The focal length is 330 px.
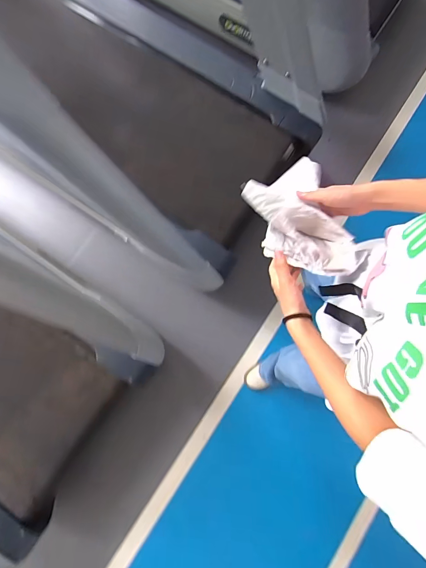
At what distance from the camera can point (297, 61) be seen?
59.69 inches

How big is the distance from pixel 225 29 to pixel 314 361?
5.224 ft

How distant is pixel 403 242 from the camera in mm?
344

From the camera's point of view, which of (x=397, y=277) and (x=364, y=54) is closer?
(x=397, y=277)

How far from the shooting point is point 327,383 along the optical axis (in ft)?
1.586

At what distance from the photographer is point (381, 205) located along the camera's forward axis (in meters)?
0.542

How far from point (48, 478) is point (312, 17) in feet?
6.838

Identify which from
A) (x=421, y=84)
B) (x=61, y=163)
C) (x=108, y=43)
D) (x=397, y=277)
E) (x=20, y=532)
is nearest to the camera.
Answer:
(x=397, y=277)

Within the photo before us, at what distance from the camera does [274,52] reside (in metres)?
1.479

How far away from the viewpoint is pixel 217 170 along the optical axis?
139.2 cm

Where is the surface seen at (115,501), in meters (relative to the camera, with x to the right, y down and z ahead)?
(-0.383, 0.853, 1.322)

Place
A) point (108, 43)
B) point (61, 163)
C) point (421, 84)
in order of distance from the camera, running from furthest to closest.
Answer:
point (421, 84), point (108, 43), point (61, 163)

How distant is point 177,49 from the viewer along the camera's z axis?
1.270 meters

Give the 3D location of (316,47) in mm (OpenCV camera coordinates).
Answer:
(481, -1096, 1468)

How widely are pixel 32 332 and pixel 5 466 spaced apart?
438 mm

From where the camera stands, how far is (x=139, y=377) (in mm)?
1133

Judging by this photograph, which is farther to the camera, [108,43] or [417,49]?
[417,49]

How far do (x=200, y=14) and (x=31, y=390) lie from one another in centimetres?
170.2

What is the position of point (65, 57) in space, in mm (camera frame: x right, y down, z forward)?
(-600, -924, 1295)

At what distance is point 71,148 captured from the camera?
26.97 inches

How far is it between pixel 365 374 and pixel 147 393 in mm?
1150

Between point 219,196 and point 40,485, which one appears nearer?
point 40,485

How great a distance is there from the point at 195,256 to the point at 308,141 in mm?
653
